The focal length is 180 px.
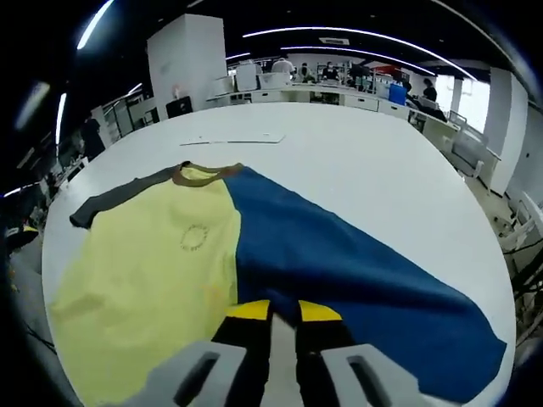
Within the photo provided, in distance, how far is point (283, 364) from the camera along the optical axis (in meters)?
0.091

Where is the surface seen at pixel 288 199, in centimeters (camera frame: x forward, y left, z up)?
(20.2, -0.9, 2.1)

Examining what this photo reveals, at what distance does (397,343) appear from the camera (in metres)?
0.086

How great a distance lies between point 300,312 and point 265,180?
180 mm

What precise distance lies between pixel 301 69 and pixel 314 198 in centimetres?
587.1

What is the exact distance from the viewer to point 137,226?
18.7cm

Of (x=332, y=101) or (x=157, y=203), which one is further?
(x=332, y=101)

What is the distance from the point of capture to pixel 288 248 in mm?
146

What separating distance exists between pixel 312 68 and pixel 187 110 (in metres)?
4.165

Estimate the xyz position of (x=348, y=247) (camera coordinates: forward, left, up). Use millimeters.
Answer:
(146, -59, -25)

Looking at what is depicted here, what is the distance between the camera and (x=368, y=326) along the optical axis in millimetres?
102

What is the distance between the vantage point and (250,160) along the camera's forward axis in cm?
29.7

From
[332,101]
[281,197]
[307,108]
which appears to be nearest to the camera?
[281,197]

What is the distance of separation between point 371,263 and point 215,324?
13.0cm

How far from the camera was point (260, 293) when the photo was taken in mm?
126

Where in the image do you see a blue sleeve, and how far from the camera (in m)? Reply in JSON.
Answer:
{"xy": [356, 263], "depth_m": 0.130}

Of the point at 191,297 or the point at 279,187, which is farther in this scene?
the point at 279,187

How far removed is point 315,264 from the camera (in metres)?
0.129
